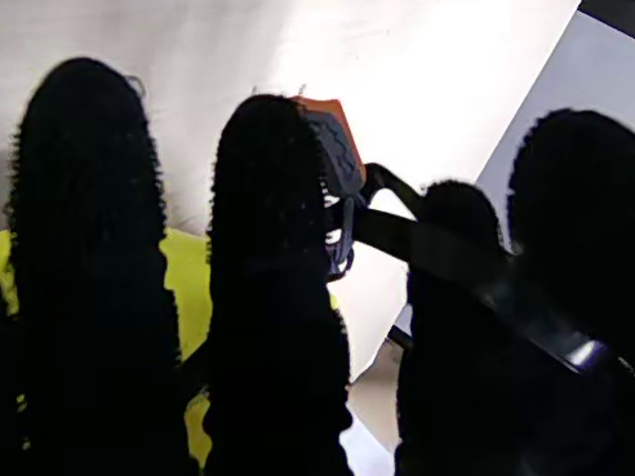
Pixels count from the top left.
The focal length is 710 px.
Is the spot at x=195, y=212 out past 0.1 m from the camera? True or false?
true

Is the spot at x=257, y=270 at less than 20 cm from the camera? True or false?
true

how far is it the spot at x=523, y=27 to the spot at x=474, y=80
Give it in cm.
7.0 cm

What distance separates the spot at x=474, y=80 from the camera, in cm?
46.0 cm

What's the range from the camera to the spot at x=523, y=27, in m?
0.491 m

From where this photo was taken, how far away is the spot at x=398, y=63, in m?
0.323 m

